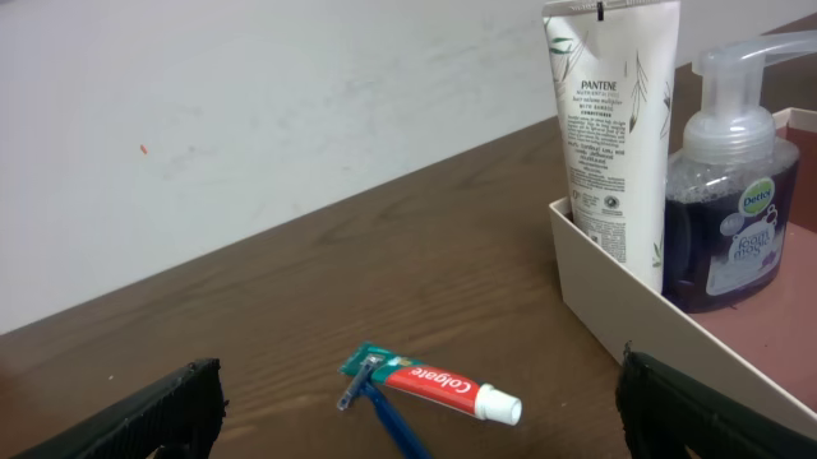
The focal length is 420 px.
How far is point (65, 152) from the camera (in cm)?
51.7
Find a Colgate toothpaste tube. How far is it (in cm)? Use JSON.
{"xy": [401, 374], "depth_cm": 29.4}
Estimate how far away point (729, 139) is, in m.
0.23
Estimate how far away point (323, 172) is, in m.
0.61
